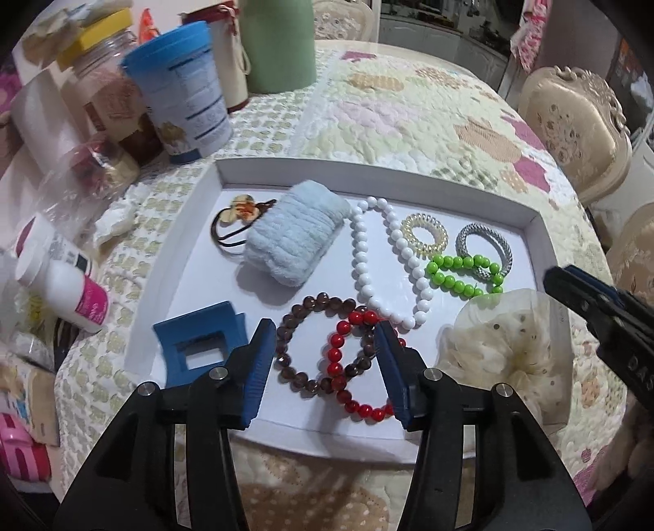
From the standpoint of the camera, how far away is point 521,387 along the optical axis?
120mm

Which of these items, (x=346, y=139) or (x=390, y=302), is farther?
(x=346, y=139)

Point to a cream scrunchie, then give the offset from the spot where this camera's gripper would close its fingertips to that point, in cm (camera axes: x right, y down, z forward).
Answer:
(499,346), offset (11.3, 1.6, -0.3)

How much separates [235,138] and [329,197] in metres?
0.197

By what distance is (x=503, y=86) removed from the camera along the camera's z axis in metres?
1.269

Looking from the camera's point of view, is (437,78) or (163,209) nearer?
(163,209)

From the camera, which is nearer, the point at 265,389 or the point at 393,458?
the point at 393,458

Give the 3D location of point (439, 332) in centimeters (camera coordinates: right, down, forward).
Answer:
(8.5, 4.8, 16.8)

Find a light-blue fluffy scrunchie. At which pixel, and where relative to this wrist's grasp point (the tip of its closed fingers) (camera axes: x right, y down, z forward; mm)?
[294,240], offset (-19, -53, 33)

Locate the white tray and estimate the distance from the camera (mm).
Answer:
(367,169), 207 mm

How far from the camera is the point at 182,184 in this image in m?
0.252

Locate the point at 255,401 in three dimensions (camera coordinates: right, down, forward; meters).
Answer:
(-0.025, 0.048, 0.080)

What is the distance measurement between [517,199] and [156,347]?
0.411 metres

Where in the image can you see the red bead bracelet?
(335, 369)

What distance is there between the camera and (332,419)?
144 mm

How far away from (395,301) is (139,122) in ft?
1.272

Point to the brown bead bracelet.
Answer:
[304,339]

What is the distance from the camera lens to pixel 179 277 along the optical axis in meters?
0.192

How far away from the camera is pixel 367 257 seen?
194mm

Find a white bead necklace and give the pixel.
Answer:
(367, 265)

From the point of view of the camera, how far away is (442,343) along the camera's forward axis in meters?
0.163

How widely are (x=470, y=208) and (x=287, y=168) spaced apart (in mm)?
181

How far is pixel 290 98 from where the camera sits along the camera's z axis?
33.8 cm
